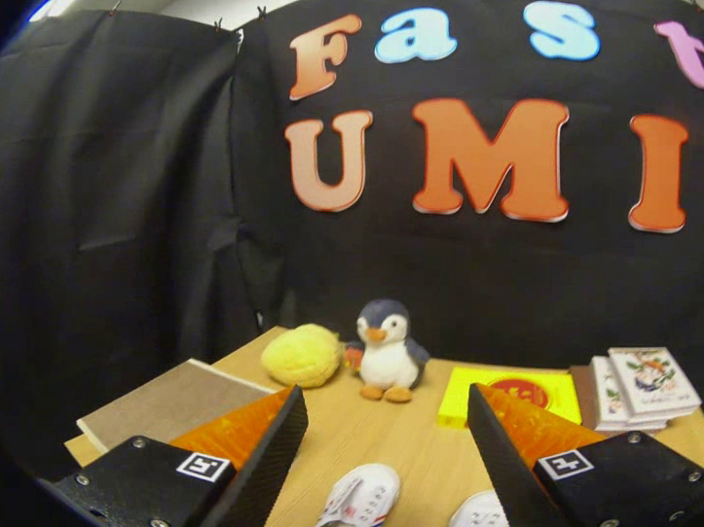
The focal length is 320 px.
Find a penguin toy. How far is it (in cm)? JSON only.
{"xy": [388, 352], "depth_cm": 58.5}
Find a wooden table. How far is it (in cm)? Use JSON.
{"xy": [397, 441], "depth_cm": 44.5}
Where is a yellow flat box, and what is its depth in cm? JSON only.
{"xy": [459, 395], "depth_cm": 51.4}
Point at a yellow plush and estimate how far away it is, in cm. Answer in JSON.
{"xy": [303, 355], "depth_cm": 58.9}
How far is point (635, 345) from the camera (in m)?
0.580
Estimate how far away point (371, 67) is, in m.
0.740
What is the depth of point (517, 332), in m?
0.728
